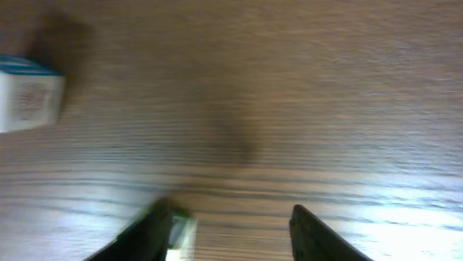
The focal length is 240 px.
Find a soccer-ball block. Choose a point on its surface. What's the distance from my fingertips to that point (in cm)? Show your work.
Where the fingertips would meet: pixel (228, 216), depth ≈ 9.5 cm
Soccer-ball block: pixel (31, 83), depth ≈ 11.6 cm
Forward = object depth - fingertip depth = 11.6 - 9.5 = 2.1 cm
Right of the fingertips ≈ -9.8 cm
Down from the fingertips ≈ -5.8 cm
Straight-line distance = sqrt(forward^2 + right^2 + down^2) = sqrt(2.1^2 + (-9.8)^2 + (-5.8)^2) = 11.6 cm
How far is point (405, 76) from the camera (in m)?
0.10
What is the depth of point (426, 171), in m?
0.11
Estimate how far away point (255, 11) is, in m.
0.11
